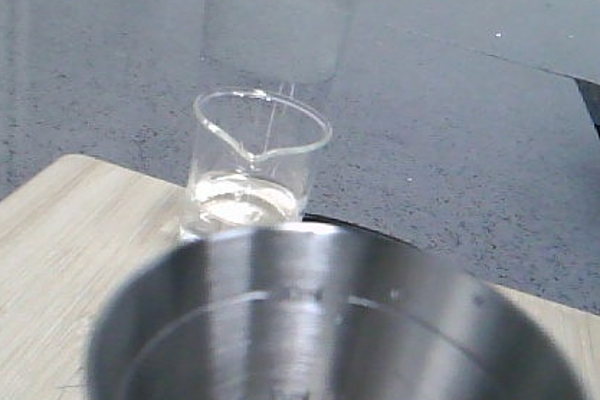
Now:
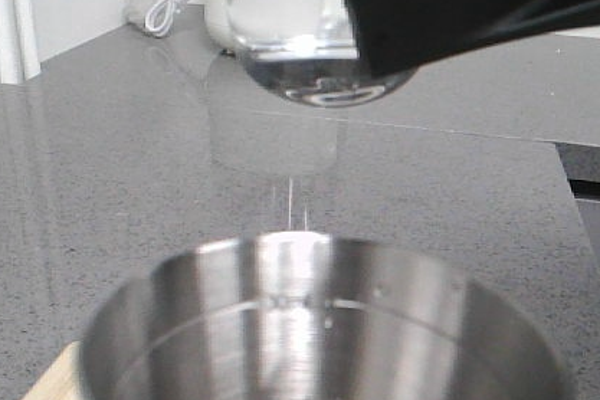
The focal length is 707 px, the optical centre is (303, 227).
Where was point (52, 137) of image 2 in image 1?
out of view
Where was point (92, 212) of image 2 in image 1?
[87, 46]
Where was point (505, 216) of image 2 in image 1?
[528, 133]
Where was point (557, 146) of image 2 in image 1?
[578, 82]
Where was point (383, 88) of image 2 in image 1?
moved
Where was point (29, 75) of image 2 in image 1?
out of view
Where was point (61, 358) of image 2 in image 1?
[50, 170]
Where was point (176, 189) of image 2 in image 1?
[180, 43]
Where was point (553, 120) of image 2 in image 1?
[572, 59]
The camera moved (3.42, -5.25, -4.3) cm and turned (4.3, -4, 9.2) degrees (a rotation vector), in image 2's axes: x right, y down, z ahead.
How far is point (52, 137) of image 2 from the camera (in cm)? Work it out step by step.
In image 1: out of view, so can't triangulate
Depth ≈ 68.0 cm
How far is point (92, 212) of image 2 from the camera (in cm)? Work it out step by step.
In image 1: (87, 46)
Lens distortion: small
With the camera's turn undone = (87, 46) rotated by (-4.3, 4, -9.2) degrees = (121, 136)
Shift in y = 136 − 212 = -76 px
Pixels from centre = 136 − 227 = -91 px
Depth = (focal length × move down − pixels from centre × move ahead) ÷ shift = (707 × (-5.25) − (-91) × (-4.3)) ÷ (-76) = (-3711.75 − 391.3) ÷ (-76) = -4103.05 ÷ (-76) = 54.0 cm
